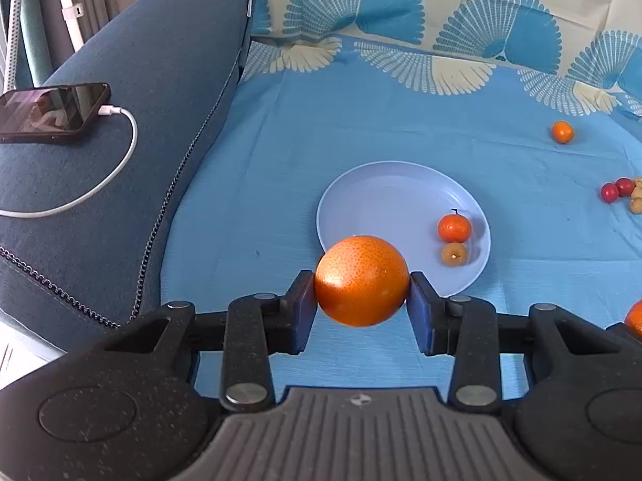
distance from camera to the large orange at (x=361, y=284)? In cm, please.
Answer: About 12.6 cm.
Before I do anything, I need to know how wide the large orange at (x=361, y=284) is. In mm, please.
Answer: About 32 mm.
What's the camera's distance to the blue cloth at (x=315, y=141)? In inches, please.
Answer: About 20.8 in.
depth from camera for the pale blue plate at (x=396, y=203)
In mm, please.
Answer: About 467 mm.
